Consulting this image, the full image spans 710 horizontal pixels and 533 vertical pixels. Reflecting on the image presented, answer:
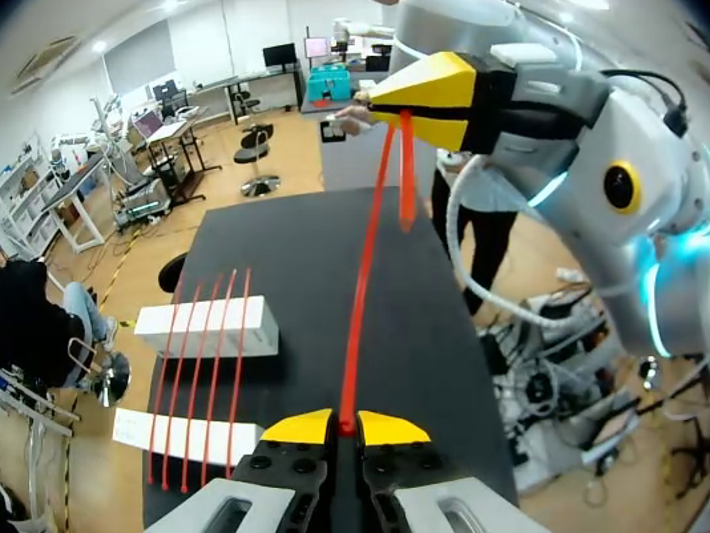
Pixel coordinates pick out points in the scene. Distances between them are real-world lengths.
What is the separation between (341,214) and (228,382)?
527mm

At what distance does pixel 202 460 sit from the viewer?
269mm

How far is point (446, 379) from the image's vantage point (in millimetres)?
462

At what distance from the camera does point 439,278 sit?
623mm

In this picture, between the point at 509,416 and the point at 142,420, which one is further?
the point at 509,416

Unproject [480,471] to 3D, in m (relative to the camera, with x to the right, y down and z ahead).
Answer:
(0.212, 0.332, 0.340)

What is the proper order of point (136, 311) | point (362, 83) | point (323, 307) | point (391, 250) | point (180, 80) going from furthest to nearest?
point (180, 80) → point (362, 83) → point (136, 311) → point (391, 250) → point (323, 307)

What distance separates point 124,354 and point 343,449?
176.4cm

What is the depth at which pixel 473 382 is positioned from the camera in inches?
17.86

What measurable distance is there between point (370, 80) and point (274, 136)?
1815 millimetres

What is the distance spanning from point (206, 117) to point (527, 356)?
5475 mm

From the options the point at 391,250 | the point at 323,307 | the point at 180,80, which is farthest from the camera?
the point at 180,80

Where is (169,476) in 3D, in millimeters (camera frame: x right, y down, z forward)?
(-342, 374, 320)

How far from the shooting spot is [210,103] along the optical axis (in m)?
3.85

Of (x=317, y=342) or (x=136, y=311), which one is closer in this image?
(x=317, y=342)

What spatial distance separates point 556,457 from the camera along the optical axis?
0.74 meters

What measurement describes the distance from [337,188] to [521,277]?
1.39 m

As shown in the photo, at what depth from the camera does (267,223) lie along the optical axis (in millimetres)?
775

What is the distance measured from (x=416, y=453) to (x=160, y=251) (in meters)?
2.49

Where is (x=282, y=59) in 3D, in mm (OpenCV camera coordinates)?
(-1076, -3220, 3359)

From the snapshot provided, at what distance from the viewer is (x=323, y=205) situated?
2.697 ft

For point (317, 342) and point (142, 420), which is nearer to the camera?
point (142, 420)

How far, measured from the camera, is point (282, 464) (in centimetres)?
5.8
